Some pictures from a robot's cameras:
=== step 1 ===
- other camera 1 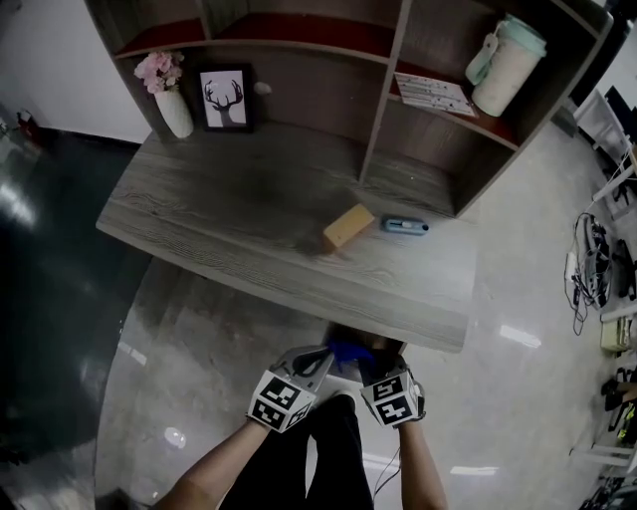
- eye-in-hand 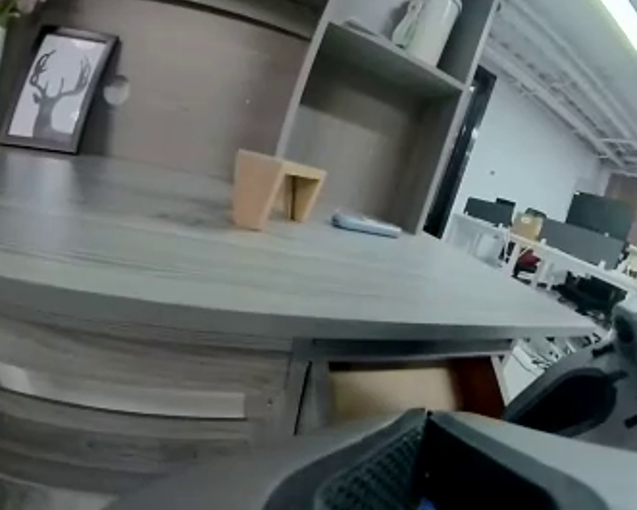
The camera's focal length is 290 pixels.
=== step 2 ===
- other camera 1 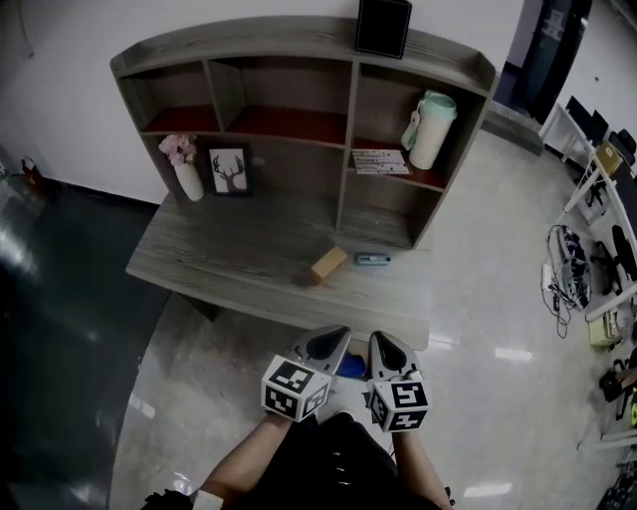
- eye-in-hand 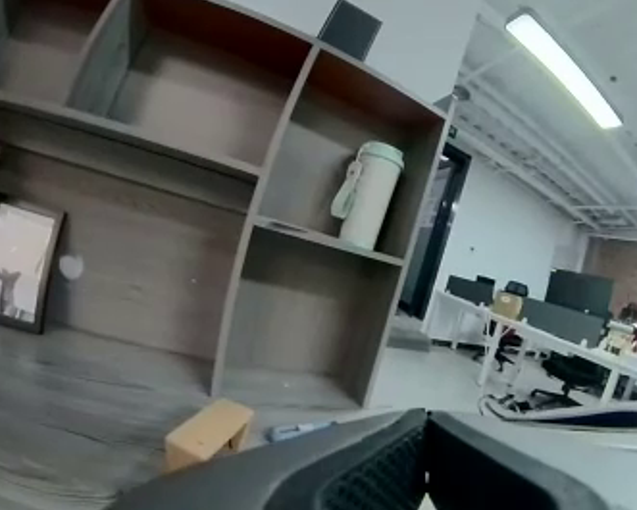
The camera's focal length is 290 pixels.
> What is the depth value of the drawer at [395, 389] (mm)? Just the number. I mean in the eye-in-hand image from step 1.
256
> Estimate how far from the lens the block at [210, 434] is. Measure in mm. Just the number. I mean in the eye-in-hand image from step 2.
275
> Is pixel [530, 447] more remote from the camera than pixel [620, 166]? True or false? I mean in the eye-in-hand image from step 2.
False.
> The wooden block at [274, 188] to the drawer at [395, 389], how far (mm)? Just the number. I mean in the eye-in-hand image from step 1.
212
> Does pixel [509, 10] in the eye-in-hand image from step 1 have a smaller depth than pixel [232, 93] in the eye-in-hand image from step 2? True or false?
False.
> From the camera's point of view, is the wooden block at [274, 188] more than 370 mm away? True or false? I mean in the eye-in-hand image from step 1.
False.
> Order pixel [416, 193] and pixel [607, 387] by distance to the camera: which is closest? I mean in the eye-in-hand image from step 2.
pixel [416, 193]
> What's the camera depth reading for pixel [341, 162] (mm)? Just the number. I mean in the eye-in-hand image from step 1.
557
